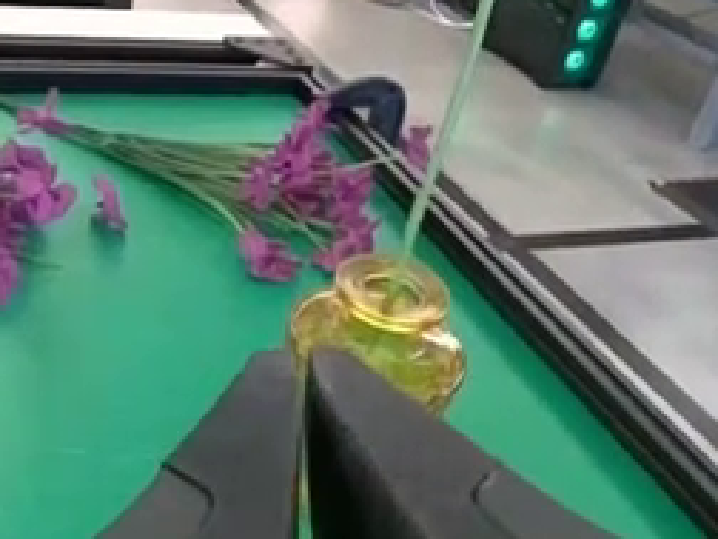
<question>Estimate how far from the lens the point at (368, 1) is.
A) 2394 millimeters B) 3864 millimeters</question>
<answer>B</answer>
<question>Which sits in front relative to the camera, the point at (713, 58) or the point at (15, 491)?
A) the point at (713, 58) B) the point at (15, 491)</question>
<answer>B</answer>
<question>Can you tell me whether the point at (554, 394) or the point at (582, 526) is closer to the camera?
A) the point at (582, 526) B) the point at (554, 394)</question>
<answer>A</answer>
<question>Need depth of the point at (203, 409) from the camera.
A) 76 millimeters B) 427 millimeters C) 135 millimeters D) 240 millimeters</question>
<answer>B</answer>
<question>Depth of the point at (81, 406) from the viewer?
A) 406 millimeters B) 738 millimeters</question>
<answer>A</answer>
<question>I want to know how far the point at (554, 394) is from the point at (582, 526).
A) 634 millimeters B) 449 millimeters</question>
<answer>B</answer>
